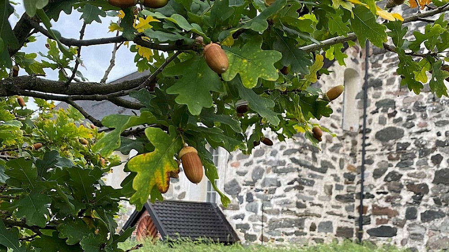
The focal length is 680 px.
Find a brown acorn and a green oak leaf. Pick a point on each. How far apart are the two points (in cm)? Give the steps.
Brown acorn: at (191, 164), depth ≈ 55.0 cm
Green oak leaf: at (154, 164), depth ≈ 54.8 cm
Gap across the image ≈ 2.9 cm
Depth gap = 55.0 − 54.8 = 0.2 cm
Total distance = √(gap across the image² + depth gap²) = √(2.9² + 0.2²) = 2.9 cm
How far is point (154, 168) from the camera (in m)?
0.55
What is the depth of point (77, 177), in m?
0.64
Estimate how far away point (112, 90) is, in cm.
63.4
